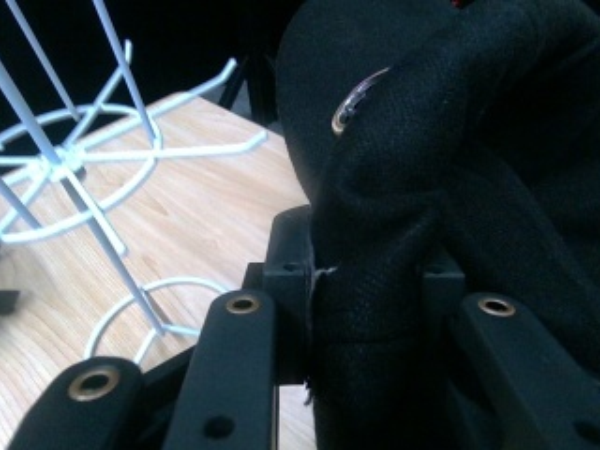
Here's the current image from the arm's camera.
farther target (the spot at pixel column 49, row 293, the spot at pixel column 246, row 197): The spot at pixel column 246, row 197.
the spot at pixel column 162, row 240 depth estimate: 44.8 centimetres.
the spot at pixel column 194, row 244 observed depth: 44.2 centimetres.
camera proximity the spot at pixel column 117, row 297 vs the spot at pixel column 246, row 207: The spot at pixel column 117, row 297.
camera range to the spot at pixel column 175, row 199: 49.4 centimetres.
